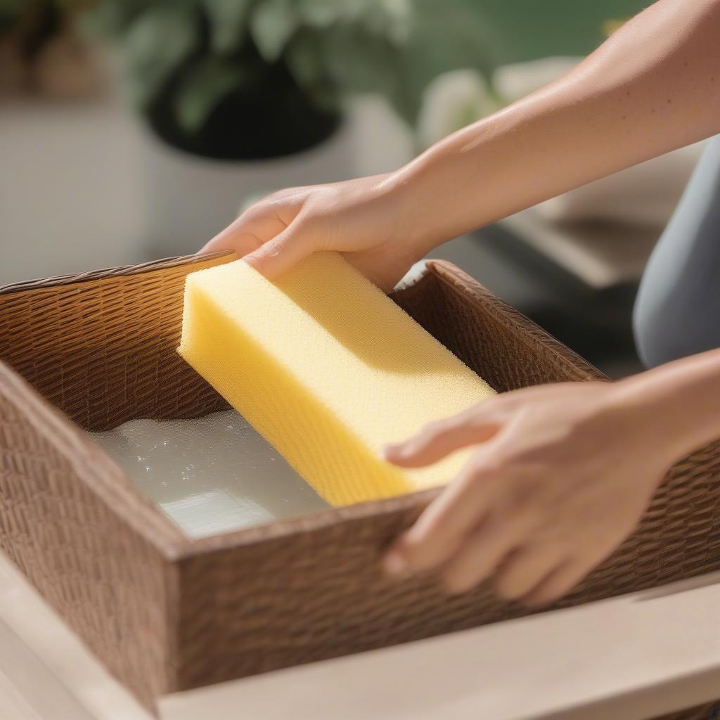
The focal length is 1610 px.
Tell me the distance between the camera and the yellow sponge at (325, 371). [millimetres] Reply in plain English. The camera sees the yellow sponge at (325, 371) at a depth of 860 mm.
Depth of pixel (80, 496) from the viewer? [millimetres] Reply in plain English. The range from the camera to pixel (80, 496) is 742 mm.
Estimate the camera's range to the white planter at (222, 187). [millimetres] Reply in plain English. The camera sees the white planter at (222, 187) at a depth of 1946 mm.
